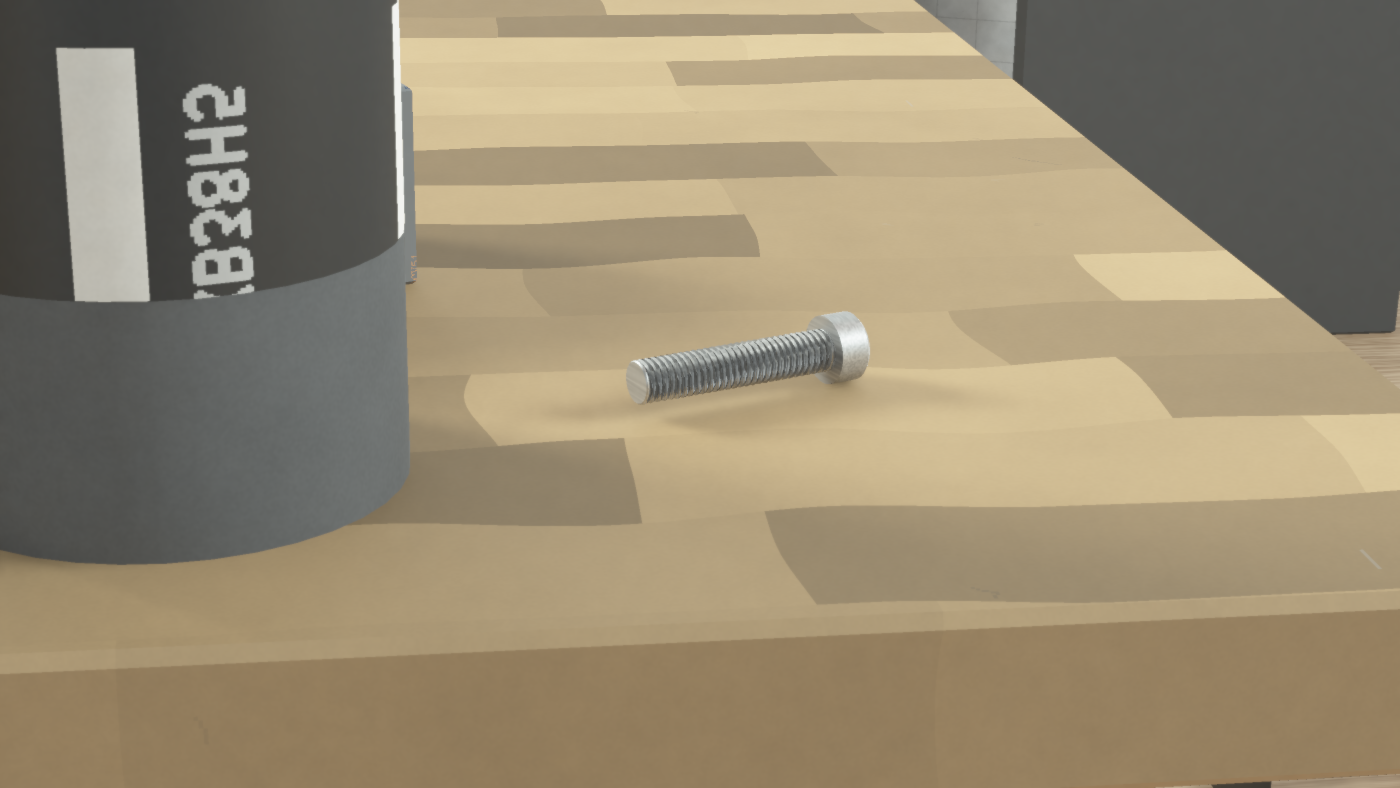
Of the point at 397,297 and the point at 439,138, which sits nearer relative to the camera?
the point at 397,297

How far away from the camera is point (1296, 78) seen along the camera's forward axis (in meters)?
2.678

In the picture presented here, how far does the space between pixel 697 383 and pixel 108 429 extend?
110mm

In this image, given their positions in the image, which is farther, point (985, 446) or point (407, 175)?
point (407, 175)

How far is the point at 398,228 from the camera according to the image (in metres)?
0.369

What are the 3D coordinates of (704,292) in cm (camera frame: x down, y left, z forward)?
(-2.0, -0.1, 48.3)

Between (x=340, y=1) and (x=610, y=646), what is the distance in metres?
0.099

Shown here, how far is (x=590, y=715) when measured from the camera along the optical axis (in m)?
0.335

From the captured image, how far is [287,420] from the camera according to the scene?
0.352 m

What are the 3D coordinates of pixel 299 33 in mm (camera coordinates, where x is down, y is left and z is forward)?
(-50, 56, 336)

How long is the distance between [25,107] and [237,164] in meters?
0.029

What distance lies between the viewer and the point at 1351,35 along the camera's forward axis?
2.671 m

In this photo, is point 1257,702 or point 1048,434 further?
point 1048,434

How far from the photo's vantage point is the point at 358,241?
1.165 feet

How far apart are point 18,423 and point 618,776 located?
0.328ft

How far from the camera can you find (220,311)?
0.341 meters

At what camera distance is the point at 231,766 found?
0.330 meters
